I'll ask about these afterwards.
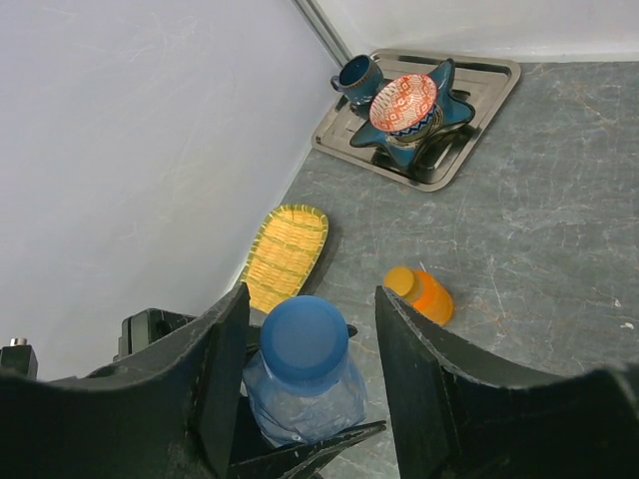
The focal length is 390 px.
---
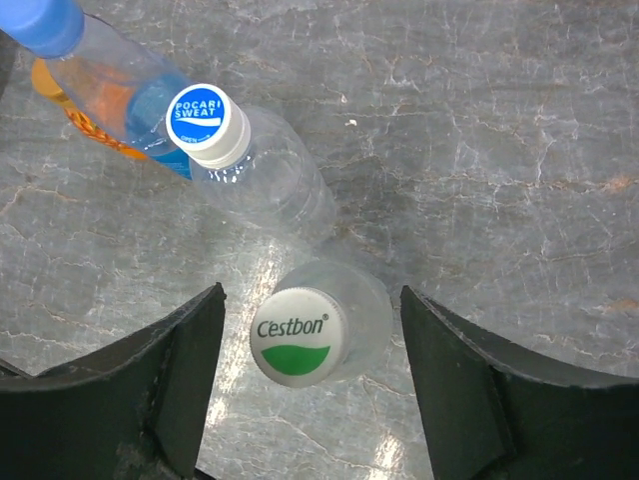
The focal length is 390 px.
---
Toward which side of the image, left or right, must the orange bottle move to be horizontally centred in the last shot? Right.
